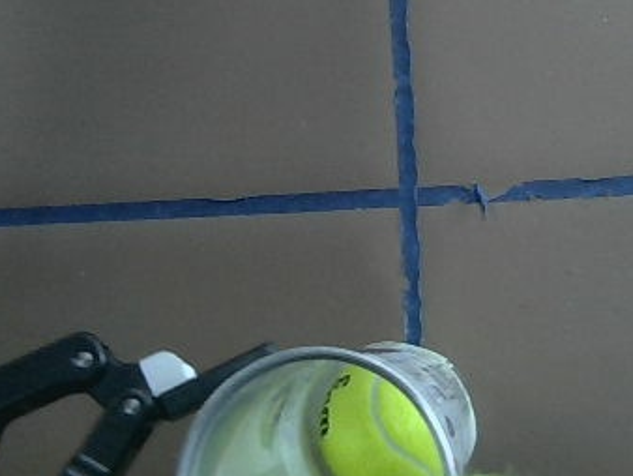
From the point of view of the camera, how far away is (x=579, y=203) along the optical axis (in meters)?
0.424

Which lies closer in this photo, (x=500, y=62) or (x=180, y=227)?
(x=500, y=62)

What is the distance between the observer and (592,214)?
42.2 centimetres

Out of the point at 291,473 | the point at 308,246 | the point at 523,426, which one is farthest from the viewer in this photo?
the point at 308,246

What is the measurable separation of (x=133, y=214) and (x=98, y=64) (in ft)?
0.281

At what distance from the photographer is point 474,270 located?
43.3cm

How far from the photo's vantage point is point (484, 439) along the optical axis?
425mm

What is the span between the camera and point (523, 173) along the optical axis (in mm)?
432

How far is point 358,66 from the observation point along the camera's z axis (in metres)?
0.455

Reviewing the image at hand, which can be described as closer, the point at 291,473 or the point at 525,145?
the point at 291,473

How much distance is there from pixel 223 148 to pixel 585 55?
19.5cm

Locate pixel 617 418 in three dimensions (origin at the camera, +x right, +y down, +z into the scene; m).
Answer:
(0.146, 0.088, 0.411)

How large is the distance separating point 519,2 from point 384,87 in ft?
0.269

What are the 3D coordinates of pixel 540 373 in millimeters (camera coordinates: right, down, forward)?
(111, 67, 421)

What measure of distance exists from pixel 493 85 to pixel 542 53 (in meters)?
0.030

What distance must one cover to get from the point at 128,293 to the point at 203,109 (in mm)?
106

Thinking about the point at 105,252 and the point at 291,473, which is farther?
the point at 105,252

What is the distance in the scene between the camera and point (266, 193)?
1.510ft

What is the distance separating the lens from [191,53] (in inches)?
18.72

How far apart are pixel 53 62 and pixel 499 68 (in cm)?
24.4

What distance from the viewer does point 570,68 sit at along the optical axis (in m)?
0.431

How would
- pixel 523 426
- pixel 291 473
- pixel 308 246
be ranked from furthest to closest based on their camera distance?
pixel 308 246
pixel 523 426
pixel 291 473

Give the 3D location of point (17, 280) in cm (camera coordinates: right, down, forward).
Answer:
(-16.0, 2.3, 48.6)
